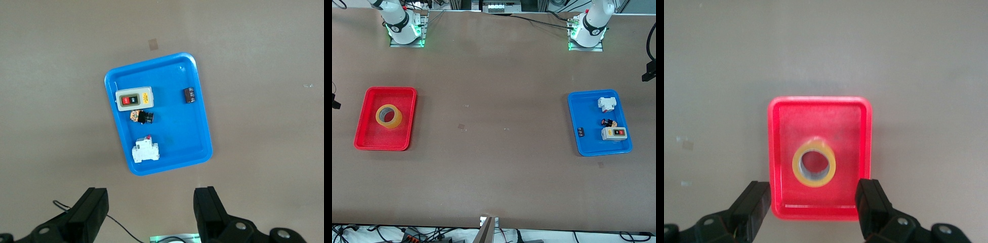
Operator: Depth estimate for the tape at pixel (813, 165), please. Answer in cm. Digits only.
Robot: 54.3
Operator: Between the tape at pixel (813, 165) and the spot at pixel (722, 104), what's the distance, in cm? Digits only.
Robot: 30.1
Operator: Need depth of the spot at pixel (954, 123) from the camera. Answer in cm. Digits only.
Robot: 52.1
Operator: How far is the spot at pixel (934, 98) from where the picture was taken, in cm? Digits only.
Robot: 51.5
Operator: How far does the camera sit from the spot at pixel (908, 183), in cm? Digits only.
Robot: 54.3
Operator: I'd like the distance from the camera to the spot at pixel (970, 52). Answer in cm. Digits only.
Robot: 50.1
